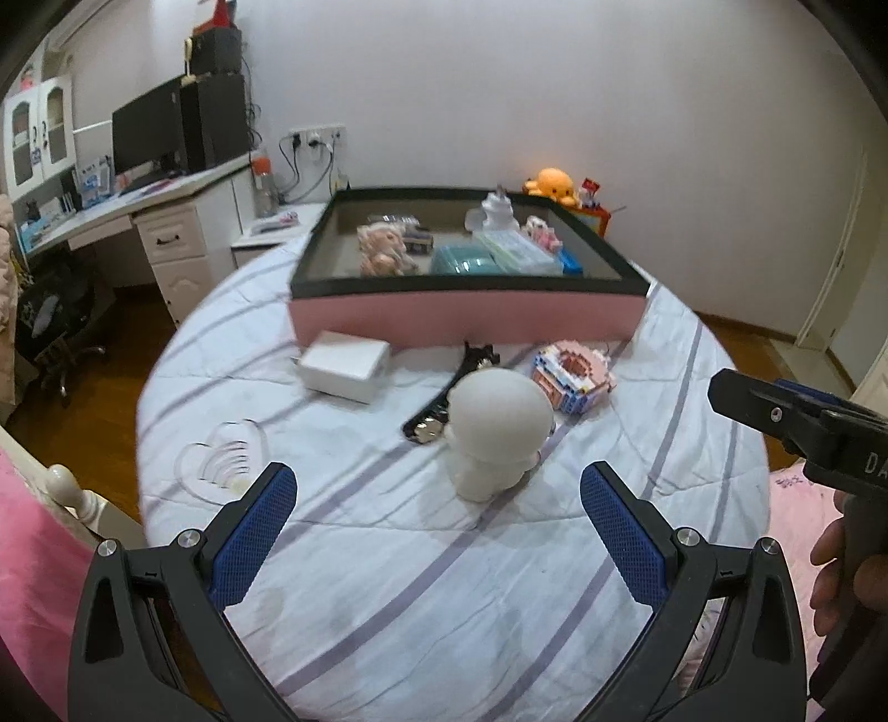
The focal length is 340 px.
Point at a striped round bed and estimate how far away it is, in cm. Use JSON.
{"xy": [444, 583], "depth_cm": 13.2}
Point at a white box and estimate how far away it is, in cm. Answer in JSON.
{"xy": [347, 364], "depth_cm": 20.5}
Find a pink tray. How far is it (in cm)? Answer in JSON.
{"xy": [467, 322], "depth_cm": 24.0}
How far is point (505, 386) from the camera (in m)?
0.143
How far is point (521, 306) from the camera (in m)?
0.236
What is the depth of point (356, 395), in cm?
20.4
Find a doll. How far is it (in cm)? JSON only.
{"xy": [380, 252], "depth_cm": 28.3}
